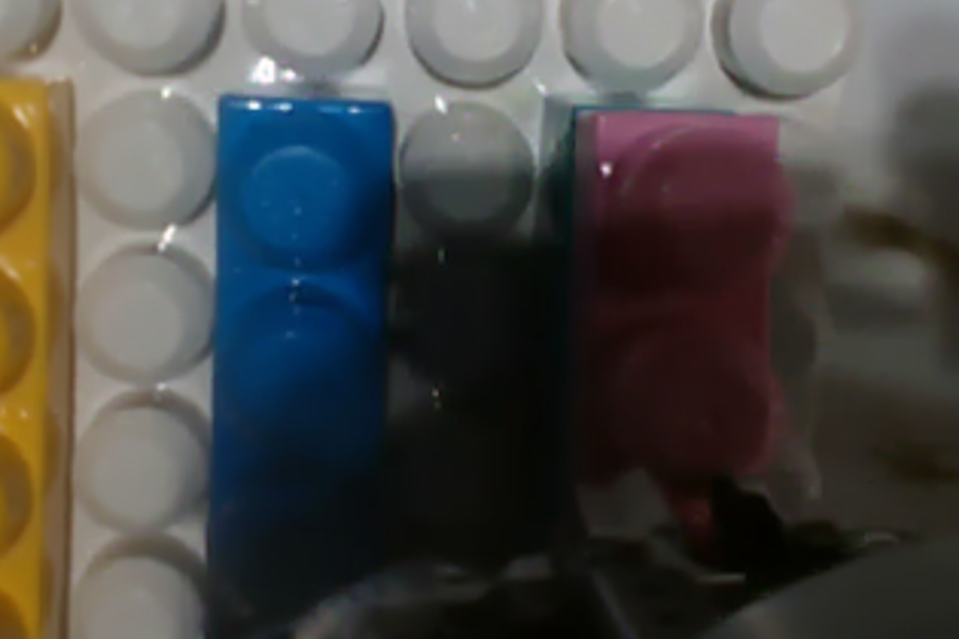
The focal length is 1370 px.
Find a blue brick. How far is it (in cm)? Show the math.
Position in the image: (302, 147)
Opposite edges: (215, 370), (385, 375)
Size in the image = sqrt((385 - 215)^2 + (375 - 370)^2) = 170 px
Real size: about 3.1 cm
Distance = focal length * real size / size in the image = 1370 * 3.1 / 170 = 25.0 cm
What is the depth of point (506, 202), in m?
0.27
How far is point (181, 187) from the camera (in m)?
0.27
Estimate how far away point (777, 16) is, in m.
0.27
